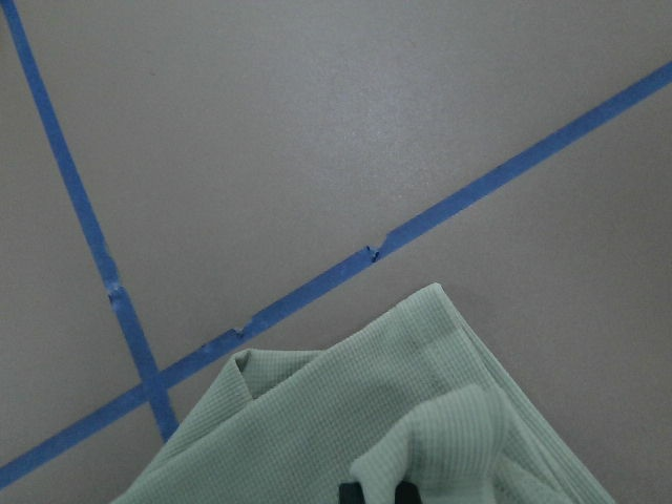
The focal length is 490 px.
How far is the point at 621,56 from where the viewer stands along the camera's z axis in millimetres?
260

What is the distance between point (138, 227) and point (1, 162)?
0.119 metres

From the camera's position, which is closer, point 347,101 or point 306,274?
point 306,274

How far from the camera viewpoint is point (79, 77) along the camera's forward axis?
1.076 ft

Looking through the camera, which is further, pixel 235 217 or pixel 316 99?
pixel 316 99

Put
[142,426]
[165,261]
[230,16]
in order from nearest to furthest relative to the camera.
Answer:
[142,426], [165,261], [230,16]

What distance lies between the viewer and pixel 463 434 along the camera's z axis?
17.1 centimetres

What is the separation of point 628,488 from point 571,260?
96 millimetres

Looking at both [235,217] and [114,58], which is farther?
[114,58]

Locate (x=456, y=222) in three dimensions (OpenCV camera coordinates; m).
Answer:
(0.059, -0.014, 0.242)

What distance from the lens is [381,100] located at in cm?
27.7

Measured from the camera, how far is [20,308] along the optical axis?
26.8 cm

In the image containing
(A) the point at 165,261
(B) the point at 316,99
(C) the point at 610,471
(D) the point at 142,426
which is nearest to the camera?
(C) the point at 610,471

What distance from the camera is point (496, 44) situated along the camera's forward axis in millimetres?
277

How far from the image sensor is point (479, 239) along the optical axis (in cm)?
23.7

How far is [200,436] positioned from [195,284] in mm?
77

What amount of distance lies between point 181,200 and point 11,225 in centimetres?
10.9

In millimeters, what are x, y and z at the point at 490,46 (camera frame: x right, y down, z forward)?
(88, -116, 277)

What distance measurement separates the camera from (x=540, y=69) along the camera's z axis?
0.872 feet

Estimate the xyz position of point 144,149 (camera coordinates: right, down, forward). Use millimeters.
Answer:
(-117, -61, 294)

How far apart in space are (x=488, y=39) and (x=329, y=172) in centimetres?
12.2

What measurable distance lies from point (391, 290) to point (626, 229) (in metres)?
0.113

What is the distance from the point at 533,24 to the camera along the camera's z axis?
0.278 metres
